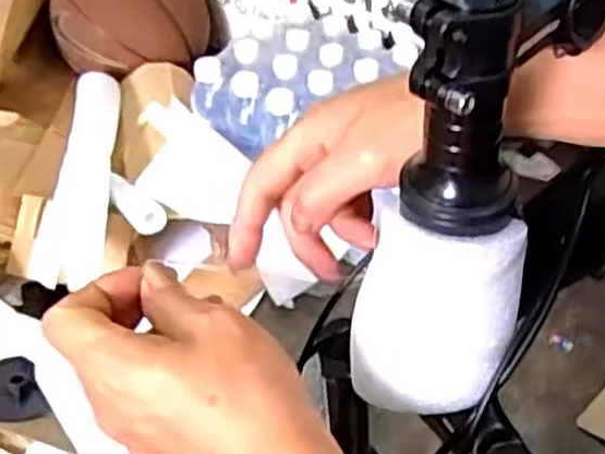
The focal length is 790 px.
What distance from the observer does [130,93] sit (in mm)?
1254

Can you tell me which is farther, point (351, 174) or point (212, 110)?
point (212, 110)

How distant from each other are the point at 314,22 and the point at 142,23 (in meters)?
0.27

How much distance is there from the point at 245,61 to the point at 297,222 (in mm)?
740

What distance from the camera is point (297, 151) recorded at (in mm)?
404

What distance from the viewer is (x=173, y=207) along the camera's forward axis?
40.81 inches

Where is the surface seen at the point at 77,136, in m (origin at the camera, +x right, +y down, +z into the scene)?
(-0.290, -0.119, 1.151)

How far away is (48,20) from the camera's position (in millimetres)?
1324

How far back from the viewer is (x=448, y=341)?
0.36 meters

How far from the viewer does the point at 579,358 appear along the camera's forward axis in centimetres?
95.1

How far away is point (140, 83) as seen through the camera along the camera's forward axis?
1.27m

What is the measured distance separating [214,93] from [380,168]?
78.1 centimetres

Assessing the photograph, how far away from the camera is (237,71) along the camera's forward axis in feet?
3.59

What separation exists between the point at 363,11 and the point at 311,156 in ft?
2.63

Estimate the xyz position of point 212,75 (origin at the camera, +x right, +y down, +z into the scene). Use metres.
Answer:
(-0.113, -0.201, 1.111)

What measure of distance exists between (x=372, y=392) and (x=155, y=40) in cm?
99.7

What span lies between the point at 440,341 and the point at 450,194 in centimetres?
8.4

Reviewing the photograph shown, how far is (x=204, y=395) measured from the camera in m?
0.34

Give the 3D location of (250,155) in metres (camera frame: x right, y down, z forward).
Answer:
(-0.064, -0.096, 1.107)

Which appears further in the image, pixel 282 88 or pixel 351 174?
pixel 282 88
